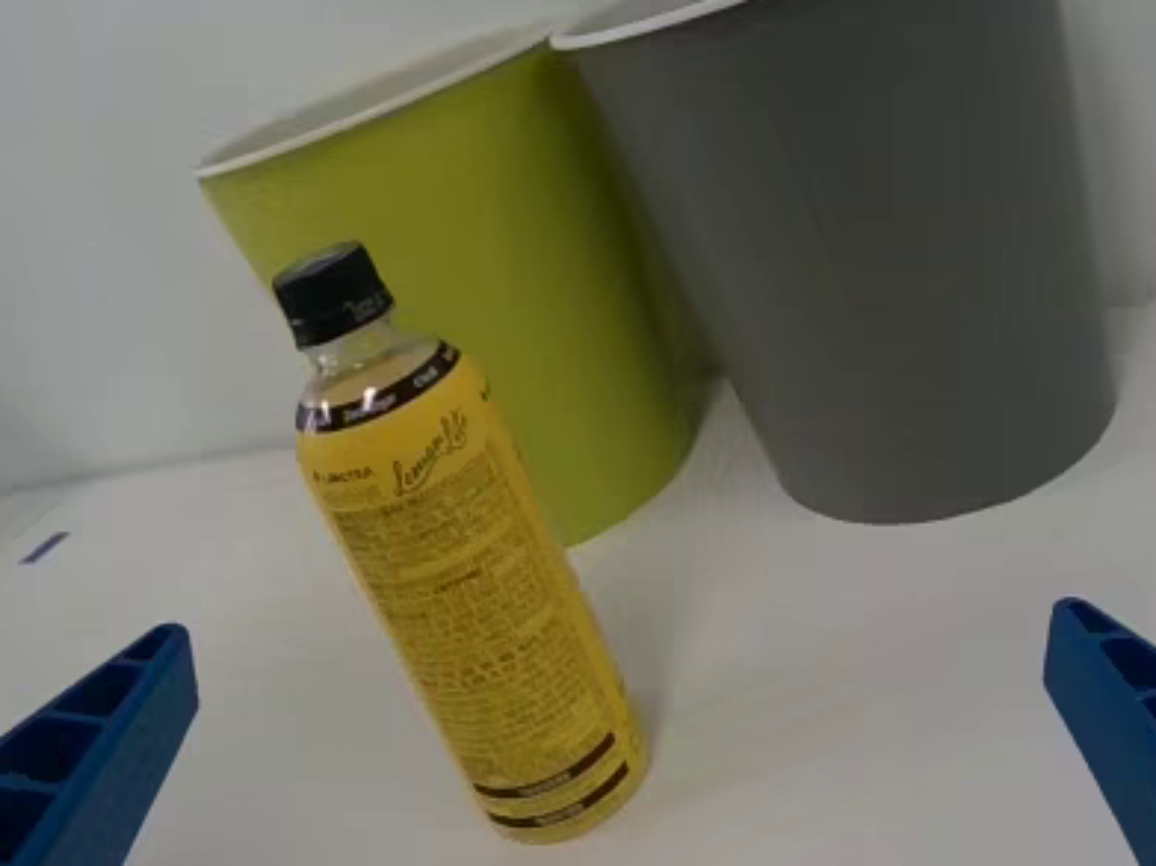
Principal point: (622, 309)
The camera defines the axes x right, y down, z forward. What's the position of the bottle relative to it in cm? [-5.7, 5.4, 34.0]
